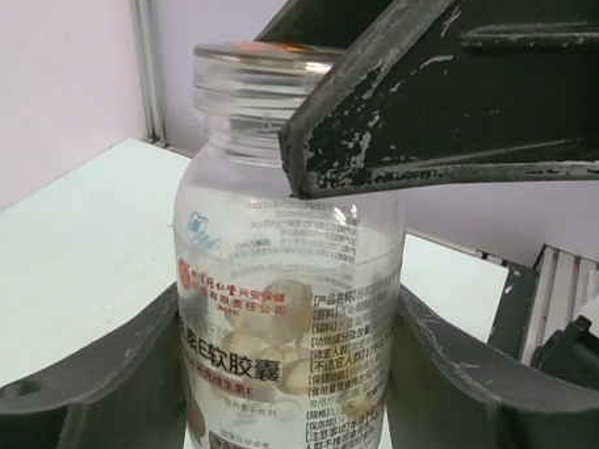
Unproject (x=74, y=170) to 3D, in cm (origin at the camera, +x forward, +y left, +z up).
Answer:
(85.8, 37.9, 9.1)

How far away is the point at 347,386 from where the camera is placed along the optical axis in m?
0.115

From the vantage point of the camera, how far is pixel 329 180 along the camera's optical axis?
0.088 metres

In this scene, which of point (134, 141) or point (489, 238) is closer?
point (489, 238)

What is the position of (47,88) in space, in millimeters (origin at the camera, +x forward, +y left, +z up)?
(755, 373, 202)

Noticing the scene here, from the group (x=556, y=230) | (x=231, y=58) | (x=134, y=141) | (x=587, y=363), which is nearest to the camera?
(x=231, y=58)

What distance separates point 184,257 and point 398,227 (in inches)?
1.90

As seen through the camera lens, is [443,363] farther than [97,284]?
No

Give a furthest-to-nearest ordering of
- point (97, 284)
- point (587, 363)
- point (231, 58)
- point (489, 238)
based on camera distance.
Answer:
point (489, 238)
point (97, 284)
point (587, 363)
point (231, 58)

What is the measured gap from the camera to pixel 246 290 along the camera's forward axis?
0.346ft

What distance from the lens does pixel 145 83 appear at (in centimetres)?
92.4

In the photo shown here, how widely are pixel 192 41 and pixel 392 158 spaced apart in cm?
84.4

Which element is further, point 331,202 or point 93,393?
point 331,202

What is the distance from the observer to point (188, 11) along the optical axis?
831mm

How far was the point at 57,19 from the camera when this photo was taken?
73.3cm

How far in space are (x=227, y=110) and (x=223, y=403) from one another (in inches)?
2.56

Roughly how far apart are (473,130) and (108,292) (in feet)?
2.072

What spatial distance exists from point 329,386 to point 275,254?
0.033m

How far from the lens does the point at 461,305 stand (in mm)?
683

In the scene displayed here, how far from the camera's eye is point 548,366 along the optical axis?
45.5 cm

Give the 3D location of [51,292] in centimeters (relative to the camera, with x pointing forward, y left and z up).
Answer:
(64.5, 31.4, -8.6)

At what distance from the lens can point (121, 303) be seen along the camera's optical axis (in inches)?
25.22
